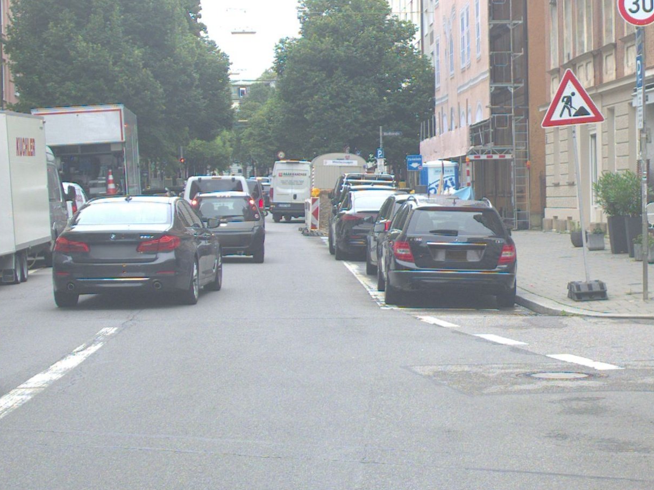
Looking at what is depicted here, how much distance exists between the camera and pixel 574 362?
16.1m

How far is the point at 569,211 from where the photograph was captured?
54470 mm

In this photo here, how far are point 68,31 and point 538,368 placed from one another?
55082 millimetres

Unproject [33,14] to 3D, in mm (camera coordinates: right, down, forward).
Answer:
(-12595, -9808, 79335)

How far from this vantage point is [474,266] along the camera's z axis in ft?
78.4

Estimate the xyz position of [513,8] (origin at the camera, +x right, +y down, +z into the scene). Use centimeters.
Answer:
(682, -860, 6719)

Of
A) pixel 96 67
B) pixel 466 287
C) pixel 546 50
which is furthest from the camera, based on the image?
pixel 96 67

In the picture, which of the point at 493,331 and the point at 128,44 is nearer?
the point at 493,331

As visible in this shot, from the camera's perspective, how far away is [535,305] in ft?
82.3

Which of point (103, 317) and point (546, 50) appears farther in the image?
point (546, 50)

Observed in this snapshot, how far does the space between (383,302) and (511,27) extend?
122 ft

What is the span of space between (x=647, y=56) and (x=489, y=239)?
776 inches

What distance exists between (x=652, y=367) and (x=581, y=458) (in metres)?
5.07

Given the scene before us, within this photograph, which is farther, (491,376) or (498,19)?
(498,19)

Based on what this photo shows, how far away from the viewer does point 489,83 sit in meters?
63.4

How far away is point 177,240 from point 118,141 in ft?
92.5

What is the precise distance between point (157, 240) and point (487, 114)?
41.8 meters

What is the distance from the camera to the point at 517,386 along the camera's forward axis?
1432cm

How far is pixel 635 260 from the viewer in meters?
33.4

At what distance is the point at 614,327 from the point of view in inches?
803

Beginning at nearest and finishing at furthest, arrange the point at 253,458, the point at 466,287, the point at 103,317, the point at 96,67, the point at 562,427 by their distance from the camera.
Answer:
the point at 253,458, the point at 562,427, the point at 103,317, the point at 466,287, the point at 96,67

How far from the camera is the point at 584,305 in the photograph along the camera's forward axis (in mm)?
23522

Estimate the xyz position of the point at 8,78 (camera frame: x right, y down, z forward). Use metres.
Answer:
(-12.36, -6.46, 72.09)
